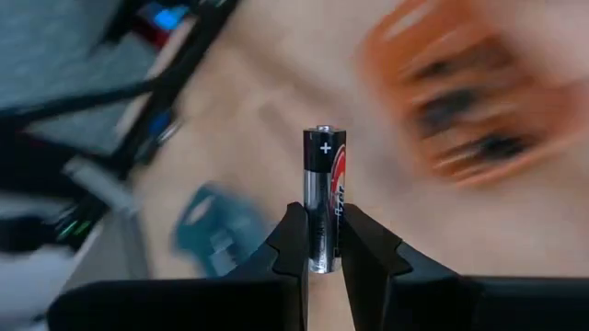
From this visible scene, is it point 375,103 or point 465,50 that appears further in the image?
point 375,103

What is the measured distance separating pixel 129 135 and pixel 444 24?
60.9 centimetres

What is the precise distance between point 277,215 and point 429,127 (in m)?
0.19

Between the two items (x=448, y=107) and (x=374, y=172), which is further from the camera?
(x=374, y=172)

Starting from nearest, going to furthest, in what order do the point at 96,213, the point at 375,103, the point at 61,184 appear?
1. the point at 375,103
2. the point at 61,184
3. the point at 96,213

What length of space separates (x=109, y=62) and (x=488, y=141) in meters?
2.05

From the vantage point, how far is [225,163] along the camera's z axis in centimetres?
43.6

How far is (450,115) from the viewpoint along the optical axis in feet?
0.81

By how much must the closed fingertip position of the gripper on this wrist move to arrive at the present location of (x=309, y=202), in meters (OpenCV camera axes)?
(-0.006, -0.007, -0.011)

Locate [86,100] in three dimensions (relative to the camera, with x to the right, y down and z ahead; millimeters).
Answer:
(-363, -115, 513)

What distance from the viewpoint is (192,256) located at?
42.8 centimetres

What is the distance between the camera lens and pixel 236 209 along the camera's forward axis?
39.5cm

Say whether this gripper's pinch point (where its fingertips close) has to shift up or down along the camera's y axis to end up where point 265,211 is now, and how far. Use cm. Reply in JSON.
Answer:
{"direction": "down", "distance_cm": 3.5}

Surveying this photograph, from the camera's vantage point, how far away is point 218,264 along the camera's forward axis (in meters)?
0.39

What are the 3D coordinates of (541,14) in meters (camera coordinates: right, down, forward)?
(0.192, -0.120, 0.233)

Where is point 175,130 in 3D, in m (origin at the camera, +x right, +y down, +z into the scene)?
(-0.225, -0.068, 0.552)

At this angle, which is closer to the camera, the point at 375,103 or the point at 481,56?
the point at 481,56

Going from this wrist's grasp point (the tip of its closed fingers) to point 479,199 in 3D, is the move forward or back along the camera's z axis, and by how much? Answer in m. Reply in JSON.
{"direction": "forward", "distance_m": 0.119}

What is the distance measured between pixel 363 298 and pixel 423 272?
2.3 cm

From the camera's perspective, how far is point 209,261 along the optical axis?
1.319 feet

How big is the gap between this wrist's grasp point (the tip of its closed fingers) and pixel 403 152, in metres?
0.19

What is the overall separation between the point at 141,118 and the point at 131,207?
0.595 feet

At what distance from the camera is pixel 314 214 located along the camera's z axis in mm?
98

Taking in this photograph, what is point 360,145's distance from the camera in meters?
0.30

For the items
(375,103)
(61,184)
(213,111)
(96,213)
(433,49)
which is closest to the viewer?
(433,49)

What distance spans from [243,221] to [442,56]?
0.932 ft

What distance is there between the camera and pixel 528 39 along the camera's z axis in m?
0.23
